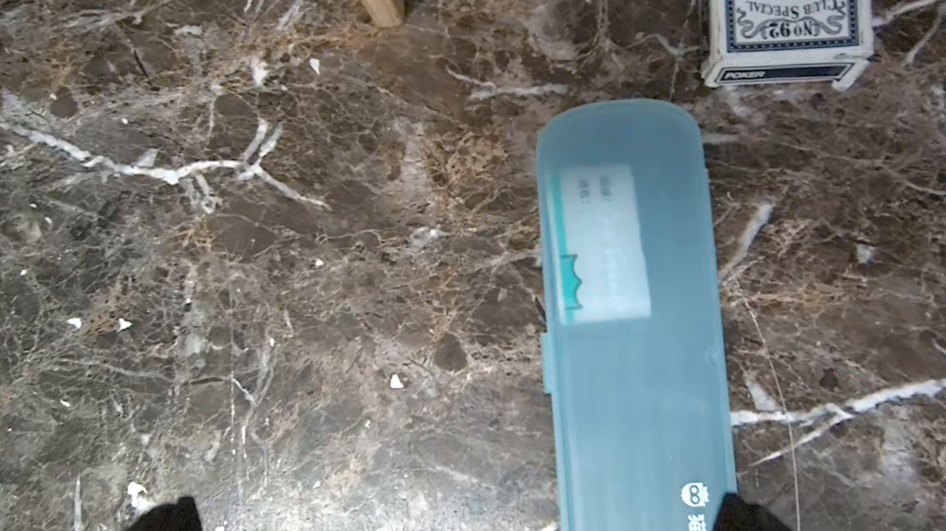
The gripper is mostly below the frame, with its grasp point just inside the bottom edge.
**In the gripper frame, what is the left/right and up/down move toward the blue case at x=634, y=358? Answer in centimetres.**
Shift 7.9 centimetres right and 6.7 centimetres down.

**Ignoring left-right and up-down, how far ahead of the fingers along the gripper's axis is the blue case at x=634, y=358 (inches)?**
About 4.8 inches, forward only.

